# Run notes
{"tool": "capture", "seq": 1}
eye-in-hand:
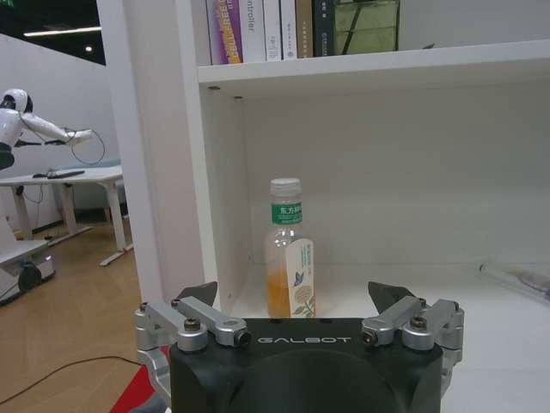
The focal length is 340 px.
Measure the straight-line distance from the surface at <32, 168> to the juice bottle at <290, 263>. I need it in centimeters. 405.2 cm
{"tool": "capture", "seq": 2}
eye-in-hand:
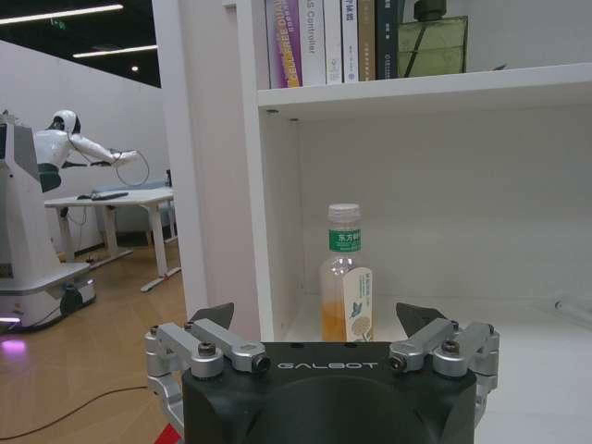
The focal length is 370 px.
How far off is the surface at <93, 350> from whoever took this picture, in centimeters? 200.4 cm
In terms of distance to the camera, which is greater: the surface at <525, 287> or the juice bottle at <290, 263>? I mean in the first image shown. The surface at <525, 287>
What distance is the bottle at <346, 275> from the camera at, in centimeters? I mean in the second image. 44.7 cm
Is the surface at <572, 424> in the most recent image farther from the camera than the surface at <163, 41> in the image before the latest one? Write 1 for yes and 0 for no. 0
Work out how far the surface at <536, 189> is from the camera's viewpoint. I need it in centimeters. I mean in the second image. 59.8 cm
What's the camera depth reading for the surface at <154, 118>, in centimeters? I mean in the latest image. 517.0 cm
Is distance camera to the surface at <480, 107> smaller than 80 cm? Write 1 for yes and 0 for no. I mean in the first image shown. 1
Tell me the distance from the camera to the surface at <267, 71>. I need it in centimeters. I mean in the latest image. 46.4 cm
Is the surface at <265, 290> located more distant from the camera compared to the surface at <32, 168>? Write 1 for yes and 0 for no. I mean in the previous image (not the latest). 0
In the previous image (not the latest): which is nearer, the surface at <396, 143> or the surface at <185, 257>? The surface at <396, 143>
